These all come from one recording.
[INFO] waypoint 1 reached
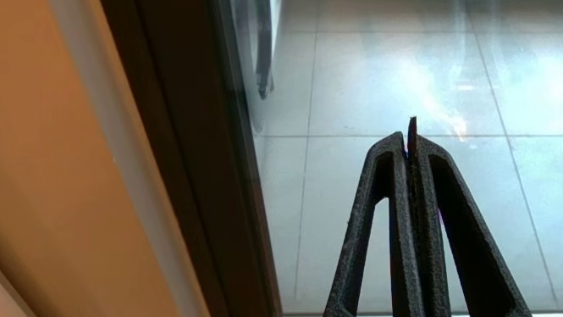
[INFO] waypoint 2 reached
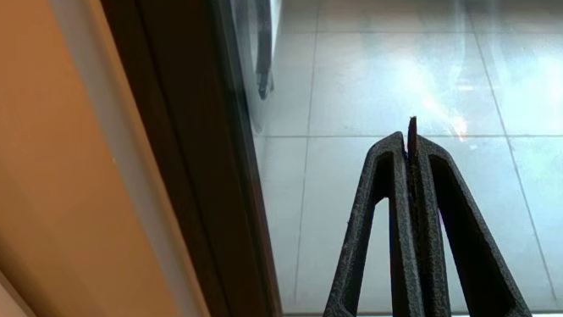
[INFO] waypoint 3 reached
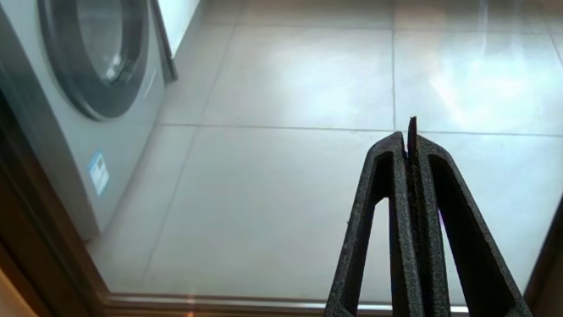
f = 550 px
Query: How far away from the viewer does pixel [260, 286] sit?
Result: 112.7 cm
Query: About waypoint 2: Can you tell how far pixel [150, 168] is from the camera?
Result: 73.4 cm
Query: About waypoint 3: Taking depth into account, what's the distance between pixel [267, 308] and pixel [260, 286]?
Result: 5.5 cm
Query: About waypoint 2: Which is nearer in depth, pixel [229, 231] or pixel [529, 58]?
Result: pixel [529, 58]
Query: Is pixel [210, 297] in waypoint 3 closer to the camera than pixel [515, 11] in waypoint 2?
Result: no
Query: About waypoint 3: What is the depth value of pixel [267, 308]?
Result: 114.7 cm
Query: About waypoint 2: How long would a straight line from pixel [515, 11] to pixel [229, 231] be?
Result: 50.9 cm
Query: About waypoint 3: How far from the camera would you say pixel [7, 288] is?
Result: 106.6 cm
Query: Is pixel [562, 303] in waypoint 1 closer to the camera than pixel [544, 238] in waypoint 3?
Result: no
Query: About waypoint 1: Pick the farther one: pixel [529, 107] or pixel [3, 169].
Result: pixel [529, 107]
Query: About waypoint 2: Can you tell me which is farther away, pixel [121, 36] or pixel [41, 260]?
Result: pixel [41, 260]
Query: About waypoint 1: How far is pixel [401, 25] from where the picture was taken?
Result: 71.0 cm
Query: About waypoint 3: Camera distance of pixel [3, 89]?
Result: 82.8 cm
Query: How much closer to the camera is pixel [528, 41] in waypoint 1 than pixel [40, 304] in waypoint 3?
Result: 41.0 cm
